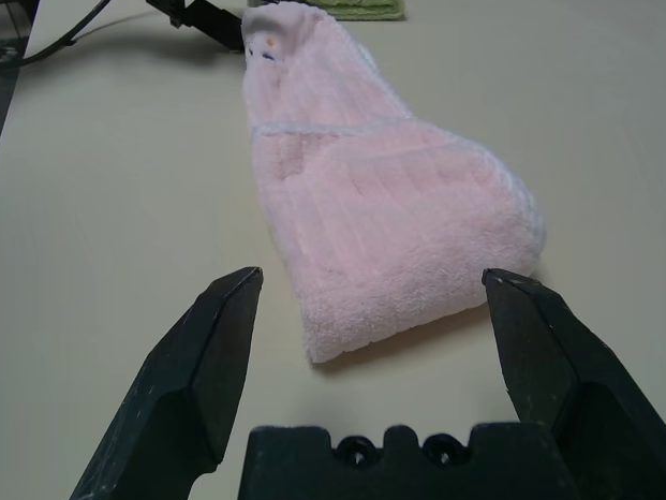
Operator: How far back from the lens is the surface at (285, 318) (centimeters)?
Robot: ~20.0 cm
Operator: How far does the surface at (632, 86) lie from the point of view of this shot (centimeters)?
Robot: ~37.5 cm
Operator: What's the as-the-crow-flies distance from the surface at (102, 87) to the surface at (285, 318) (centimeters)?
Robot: ~26.7 cm
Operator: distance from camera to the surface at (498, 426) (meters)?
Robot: ~0.063 m
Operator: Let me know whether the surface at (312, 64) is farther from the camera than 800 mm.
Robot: no
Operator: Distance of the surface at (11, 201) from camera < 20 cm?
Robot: no
